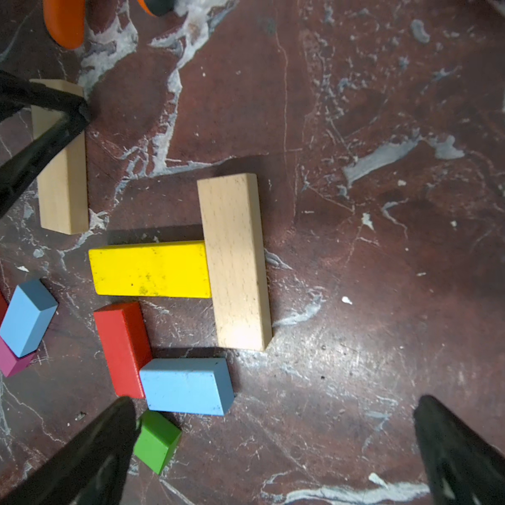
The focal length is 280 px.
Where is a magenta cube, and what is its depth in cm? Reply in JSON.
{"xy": [6, 360], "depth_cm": 24.7}
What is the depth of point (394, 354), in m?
0.15
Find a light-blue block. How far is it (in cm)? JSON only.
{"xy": [186, 384], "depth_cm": 18.0}
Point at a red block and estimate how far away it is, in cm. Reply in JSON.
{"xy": [118, 320], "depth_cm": 19.0}
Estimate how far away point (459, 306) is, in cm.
13.2
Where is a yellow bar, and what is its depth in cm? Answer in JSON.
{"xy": [141, 269], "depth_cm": 17.5}
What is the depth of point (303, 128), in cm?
14.2
